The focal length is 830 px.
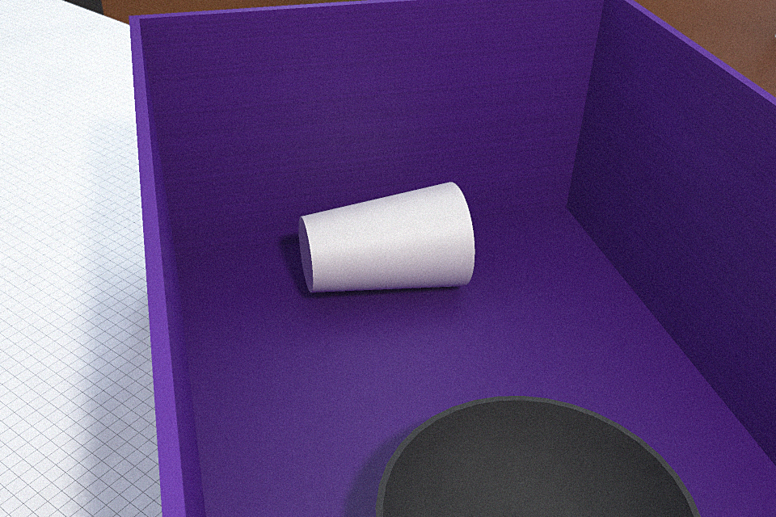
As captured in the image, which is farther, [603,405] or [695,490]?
[603,405]

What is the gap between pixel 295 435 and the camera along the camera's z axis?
442mm

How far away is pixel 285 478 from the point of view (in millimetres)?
419

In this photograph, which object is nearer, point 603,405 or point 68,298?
point 603,405

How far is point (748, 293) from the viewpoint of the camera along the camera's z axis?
43.6 centimetres

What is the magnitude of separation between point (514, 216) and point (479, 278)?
0.274ft

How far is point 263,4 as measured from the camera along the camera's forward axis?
2.70 meters

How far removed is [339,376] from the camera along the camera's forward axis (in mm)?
478

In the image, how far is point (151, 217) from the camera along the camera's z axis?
30.6 cm

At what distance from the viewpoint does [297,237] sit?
58.1 centimetres

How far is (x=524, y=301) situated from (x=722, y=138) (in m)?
0.16

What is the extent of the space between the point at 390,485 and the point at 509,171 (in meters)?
0.30

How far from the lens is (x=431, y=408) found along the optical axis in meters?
0.46

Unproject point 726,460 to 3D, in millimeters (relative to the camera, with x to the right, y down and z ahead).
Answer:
(177, 106, 436)

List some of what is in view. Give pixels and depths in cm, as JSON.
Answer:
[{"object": "cup", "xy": [390, 242], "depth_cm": 49.9}]

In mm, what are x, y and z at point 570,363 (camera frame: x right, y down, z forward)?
(108, 62, 492)

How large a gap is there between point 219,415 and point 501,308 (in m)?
0.19

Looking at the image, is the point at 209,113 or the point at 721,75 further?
the point at 209,113
